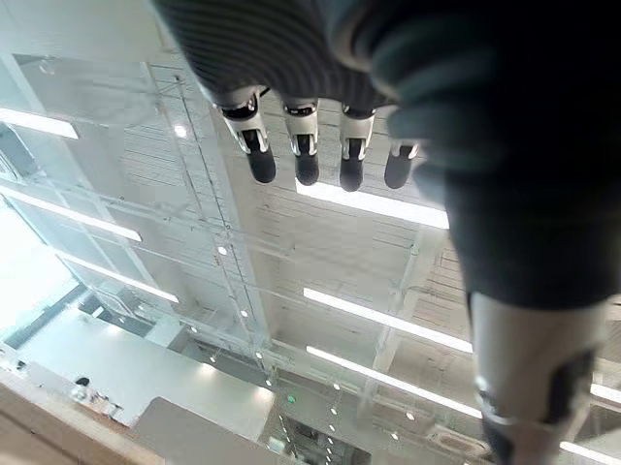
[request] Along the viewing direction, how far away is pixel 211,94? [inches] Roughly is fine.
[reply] Its depth is about 4in.
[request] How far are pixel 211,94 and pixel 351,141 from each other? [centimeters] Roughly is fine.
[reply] Somewhere around 10cm.
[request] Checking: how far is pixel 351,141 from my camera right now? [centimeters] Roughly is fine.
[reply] Close to 17cm.
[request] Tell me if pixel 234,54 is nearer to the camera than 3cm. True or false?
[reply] False
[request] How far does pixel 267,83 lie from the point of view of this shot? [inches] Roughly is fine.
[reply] Roughly 3in from the viewpoint.
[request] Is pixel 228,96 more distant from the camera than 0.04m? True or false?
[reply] True
